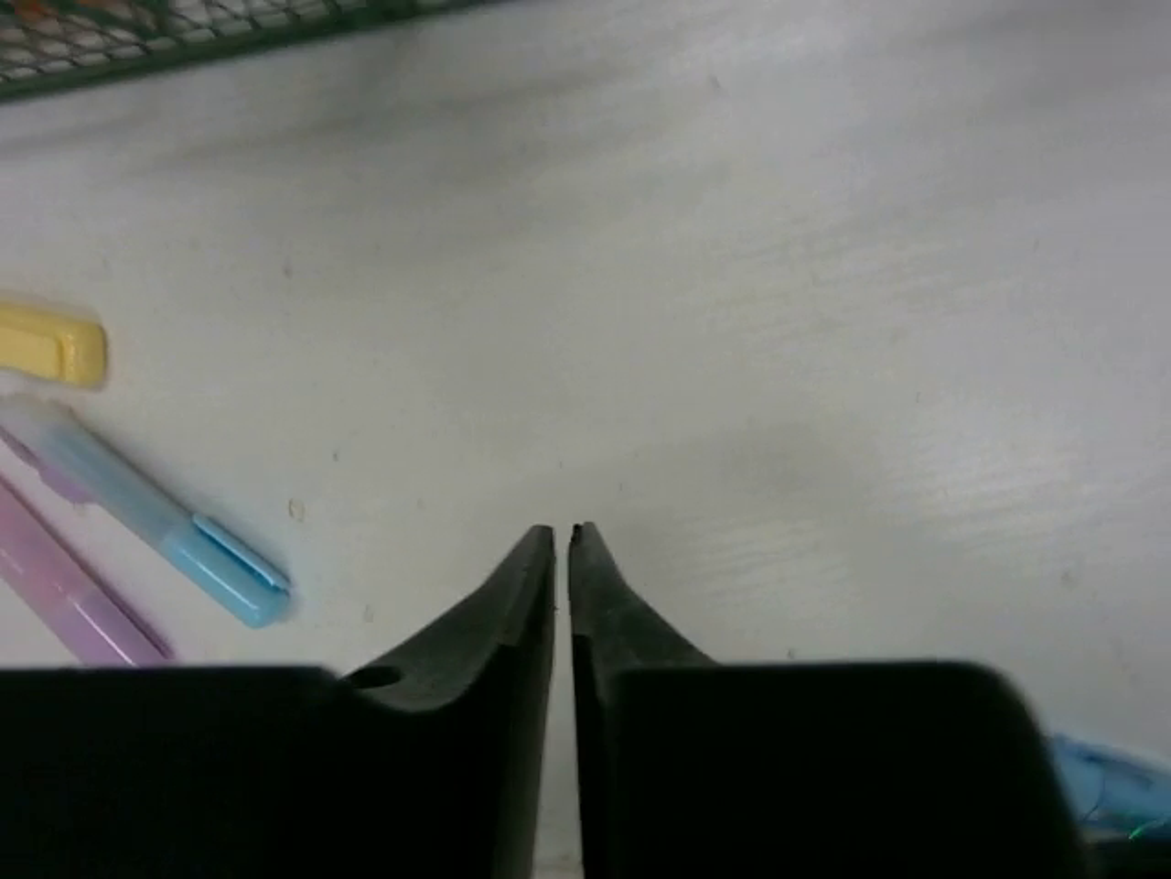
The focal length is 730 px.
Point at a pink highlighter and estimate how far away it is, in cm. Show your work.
Position in the image: (39, 566)
Opposite edges: (37, 614), (82, 571)
Apparent span = √((82 − 37)² + (614 − 571)²) = 62 px
Physical span ≈ 2.2 cm
Depth = focal length × physical span / apparent span = 730 × 2.2 / 62 = 25.9 cm
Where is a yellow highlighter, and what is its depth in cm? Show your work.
Position in the image: (46, 343)
Opposite edges: (44, 377), (57, 313)
Apparent span = √((57 − 44)² + (377 − 313)²) = 65 px
Physical span ≈ 2.2 cm
Depth = focal length × physical span / apparent span = 730 × 2.2 / 65 = 24.7 cm
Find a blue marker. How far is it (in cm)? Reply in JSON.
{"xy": [75, 462], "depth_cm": 24.5}
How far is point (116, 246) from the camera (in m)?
0.242
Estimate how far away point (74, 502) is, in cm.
26.7
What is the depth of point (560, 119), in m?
0.213
